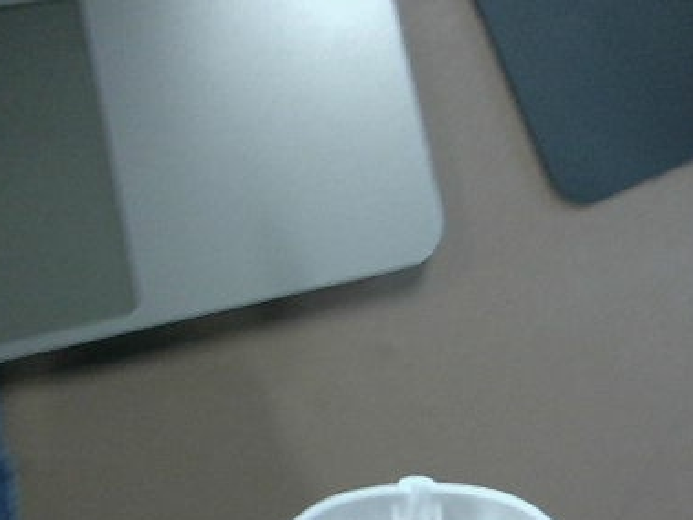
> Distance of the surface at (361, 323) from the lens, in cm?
23.8 cm.
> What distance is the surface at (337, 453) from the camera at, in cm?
23.2 cm.
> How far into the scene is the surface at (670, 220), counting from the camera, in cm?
25.4 cm.
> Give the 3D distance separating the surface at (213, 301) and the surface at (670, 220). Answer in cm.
13.7 cm.
